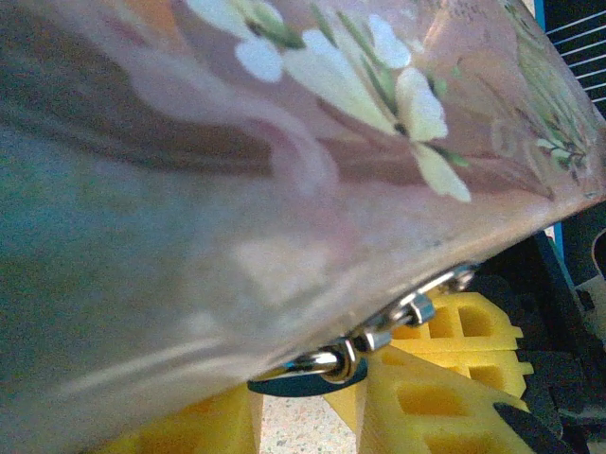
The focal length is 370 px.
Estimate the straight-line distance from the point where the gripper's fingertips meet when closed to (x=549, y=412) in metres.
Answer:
0.076

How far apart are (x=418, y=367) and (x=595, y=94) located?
606 millimetres

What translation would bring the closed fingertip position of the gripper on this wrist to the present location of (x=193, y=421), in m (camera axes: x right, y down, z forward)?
(-0.019, -0.003, -0.035)

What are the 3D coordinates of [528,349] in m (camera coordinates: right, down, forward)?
(0.073, 0.040, 0.119)

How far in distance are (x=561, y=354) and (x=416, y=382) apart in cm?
7.8

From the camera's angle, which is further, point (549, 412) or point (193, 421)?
point (549, 412)

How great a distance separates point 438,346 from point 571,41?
1.957 feet

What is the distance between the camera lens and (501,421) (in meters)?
0.057

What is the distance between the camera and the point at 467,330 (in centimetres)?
12.3

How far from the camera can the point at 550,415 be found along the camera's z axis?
0.107 m

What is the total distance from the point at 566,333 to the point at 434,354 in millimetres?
48

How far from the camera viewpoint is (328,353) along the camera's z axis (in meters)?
0.076

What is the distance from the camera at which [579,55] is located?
50.7 cm

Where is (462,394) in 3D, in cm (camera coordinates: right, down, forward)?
(2.8, 3.0, 6.5)

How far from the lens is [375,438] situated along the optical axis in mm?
66

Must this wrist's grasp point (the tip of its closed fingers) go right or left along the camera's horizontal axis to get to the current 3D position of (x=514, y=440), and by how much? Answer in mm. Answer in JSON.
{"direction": "right", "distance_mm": 29}

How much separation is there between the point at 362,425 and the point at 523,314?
7.9 centimetres

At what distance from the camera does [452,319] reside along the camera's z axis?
120 millimetres

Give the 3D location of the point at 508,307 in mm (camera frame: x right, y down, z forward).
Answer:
(70, 28, 125)

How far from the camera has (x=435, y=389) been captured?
0.069 m

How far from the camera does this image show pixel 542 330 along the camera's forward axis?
12.5 centimetres

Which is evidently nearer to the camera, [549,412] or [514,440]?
[514,440]

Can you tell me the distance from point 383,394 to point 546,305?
0.096 metres
